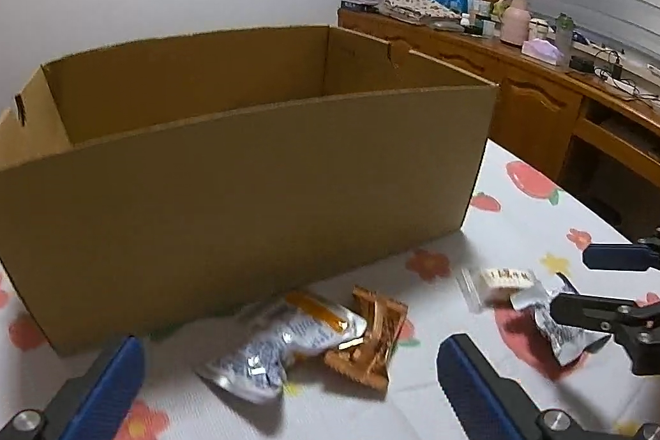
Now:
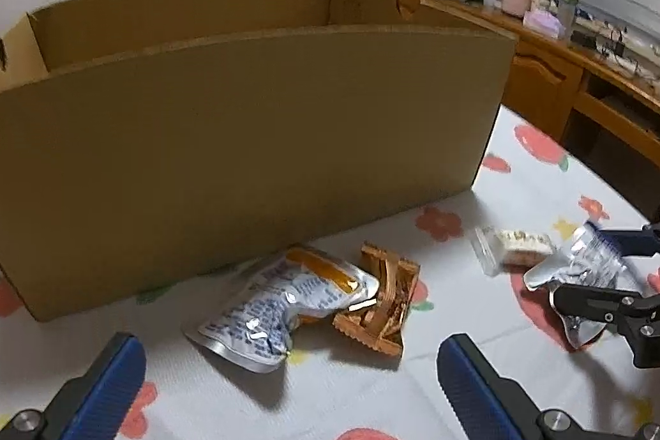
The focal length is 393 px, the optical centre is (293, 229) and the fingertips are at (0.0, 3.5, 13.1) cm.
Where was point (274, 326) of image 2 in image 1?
[272, 362]
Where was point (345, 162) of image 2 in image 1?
[336, 215]
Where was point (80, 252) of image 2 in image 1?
[99, 296]
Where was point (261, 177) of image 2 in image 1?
[260, 231]
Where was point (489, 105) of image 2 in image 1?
[473, 153]
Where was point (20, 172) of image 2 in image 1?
[47, 230]
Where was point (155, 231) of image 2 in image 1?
[167, 279]
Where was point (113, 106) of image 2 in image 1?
[130, 177]
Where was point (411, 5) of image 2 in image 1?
[400, 56]
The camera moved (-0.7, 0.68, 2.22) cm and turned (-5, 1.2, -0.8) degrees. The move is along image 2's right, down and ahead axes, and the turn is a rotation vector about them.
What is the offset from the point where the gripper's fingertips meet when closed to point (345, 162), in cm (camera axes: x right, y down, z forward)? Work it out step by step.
In image 1: (336, 215)
Lens distortion: small
With the camera's turn undone = (336, 215) rotated by (5, -1.2, 0.8) degrees = (328, 181)
Shift in y = 181 - 162 = 19 px
Pixels from centre = 181 - 229 = -48 px
Depth = (focal length * move down - pixels from centre * move ahead) / shift = (393 * 0.68 - (-48) * 2.22) / 19 = (267.24 - (-106.56)) / 19 = 373.8 / 19 = 19.7 cm
Right of the camera = (x - centre x) * depth / focal length = (345 - 293) * 19.7 / 393 = 2.6 cm
Down from the camera = (y - centre y) * depth / focal length = (162 - 229) * 19.7 / 393 = -3.4 cm
From the fingertips = (right, down, depth) - fingertips = (2.6, -3.4, 19.7) - (0.0, 3.5, 13.1) = (2.6, -6.9, 6.6) cm
Between the fingers? no
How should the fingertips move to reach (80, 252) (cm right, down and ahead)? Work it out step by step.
In image 1: (99, 296)
Lens distortion: too large to triangulate
Depth by eye ~ 15.7 cm
Right of the camera ~ -9.5 cm
Down from the camera ~ 1.0 cm
From the fingertips = (right, down, depth) - fingertips = (-9.5, 1.0, 15.7) - (0.0, 3.5, 13.1) = (-9.5, -2.5, 2.6) cm
Between the fingers? no
